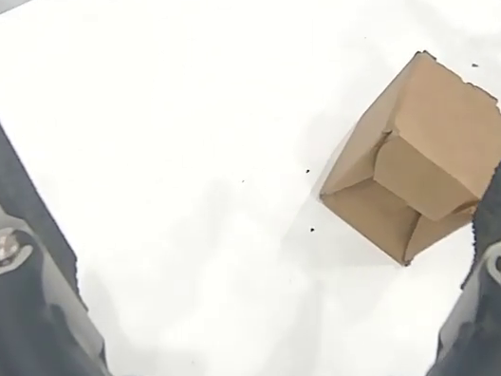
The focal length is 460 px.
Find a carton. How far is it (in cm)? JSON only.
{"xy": [422, 170], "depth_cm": 23.5}
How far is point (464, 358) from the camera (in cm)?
7.4
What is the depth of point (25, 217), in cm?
8.3
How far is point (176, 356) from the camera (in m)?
0.231
